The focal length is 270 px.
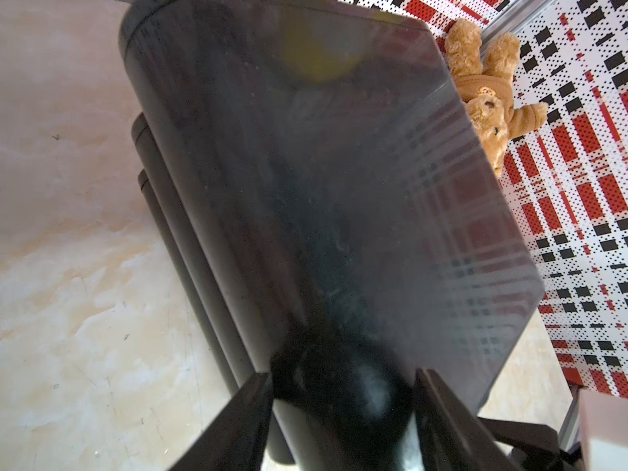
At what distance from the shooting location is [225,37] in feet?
0.350

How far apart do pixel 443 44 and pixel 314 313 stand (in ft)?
2.158

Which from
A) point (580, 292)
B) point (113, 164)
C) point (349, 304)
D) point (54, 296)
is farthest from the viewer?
point (580, 292)

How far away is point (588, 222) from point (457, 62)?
395 millimetres

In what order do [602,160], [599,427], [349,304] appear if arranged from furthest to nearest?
[602,160] > [599,427] > [349,304]

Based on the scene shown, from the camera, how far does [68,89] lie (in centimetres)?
23.7

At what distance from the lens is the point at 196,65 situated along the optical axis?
103 mm

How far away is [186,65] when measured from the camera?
10.3 cm

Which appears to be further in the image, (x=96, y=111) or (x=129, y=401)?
(x=96, y=111)

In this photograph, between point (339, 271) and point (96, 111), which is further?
point (96, 111)

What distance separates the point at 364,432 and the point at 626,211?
2.176 ft

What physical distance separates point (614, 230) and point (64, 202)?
78.5 cm

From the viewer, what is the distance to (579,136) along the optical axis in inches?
18.16

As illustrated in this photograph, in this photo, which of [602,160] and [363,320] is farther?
[602,160]

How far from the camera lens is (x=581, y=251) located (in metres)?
0.497

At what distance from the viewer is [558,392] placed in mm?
479

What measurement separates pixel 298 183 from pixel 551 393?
2.154 ft

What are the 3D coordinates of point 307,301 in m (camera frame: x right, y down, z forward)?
(-0.002, 0.020, 0.088)

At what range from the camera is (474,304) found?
130 millimetres

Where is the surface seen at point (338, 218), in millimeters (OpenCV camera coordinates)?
(10, -6, 106)

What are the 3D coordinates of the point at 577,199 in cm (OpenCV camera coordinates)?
(52.9, -6.8, 48.4)

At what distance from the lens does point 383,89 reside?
0.141 m

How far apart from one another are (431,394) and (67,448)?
233 millimetres
